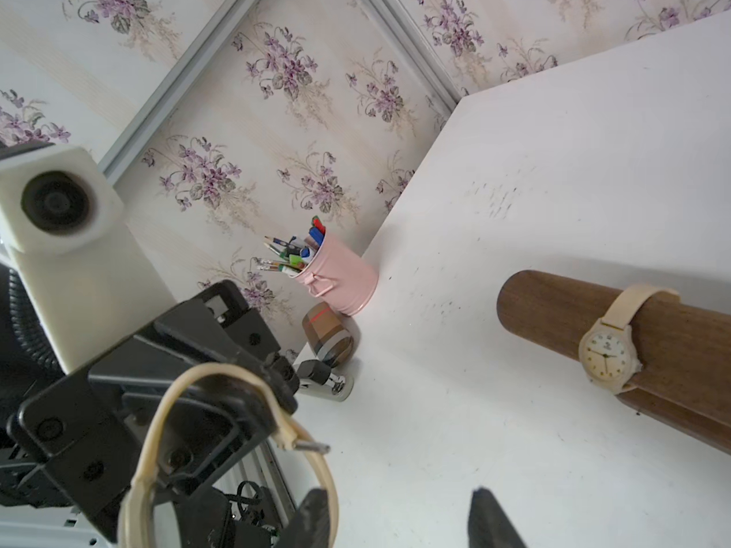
The z-distance from the camera to the beige watch near (608, 355) is 228 millimeters.
The forward distance from the fingertips along the gripper's pointing direction to the strap near (636, 295) is 143 millimeters.
Relative to the gripper, the beige watch near (608, 355) is on the right.
Measured sideways from the fingers, the position of the strap near (636, 295) is 143 millimeters right.
